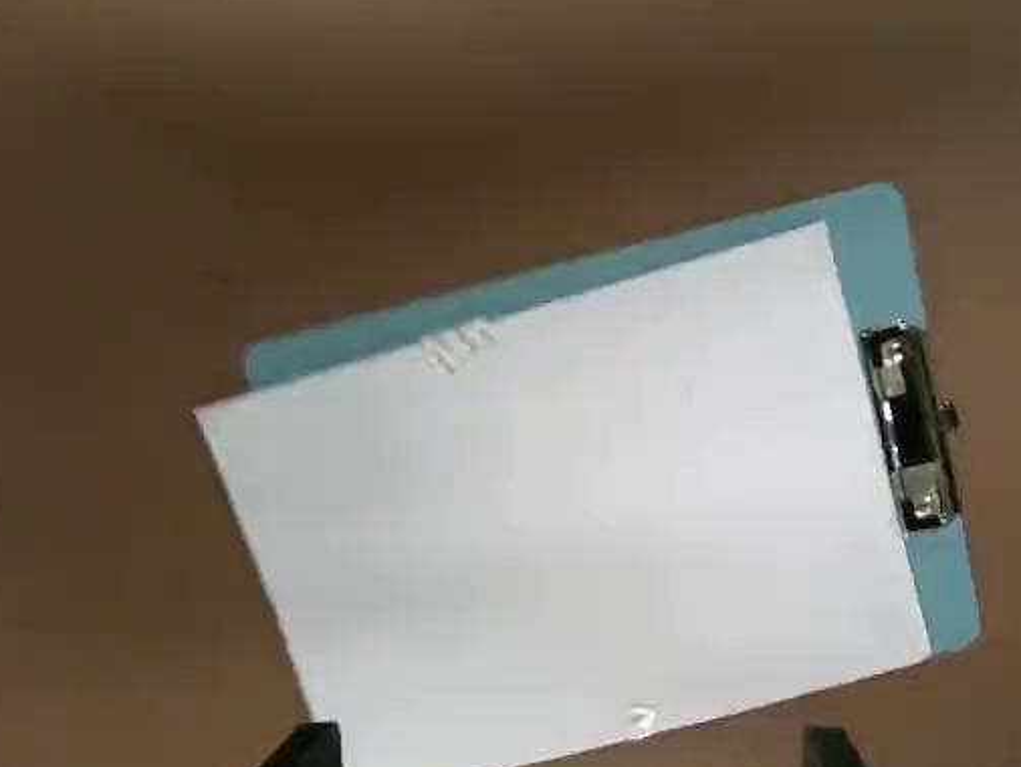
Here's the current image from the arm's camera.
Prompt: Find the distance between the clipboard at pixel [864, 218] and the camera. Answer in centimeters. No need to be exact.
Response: That's 35 centimeters.

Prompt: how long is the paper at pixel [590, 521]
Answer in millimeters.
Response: I'd say 296 millimeters.

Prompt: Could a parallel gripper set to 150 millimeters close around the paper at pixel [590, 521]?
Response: no

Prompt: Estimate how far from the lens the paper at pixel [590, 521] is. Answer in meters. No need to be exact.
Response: The paper at pixel [590, 521] sits about 0.37 meters away.

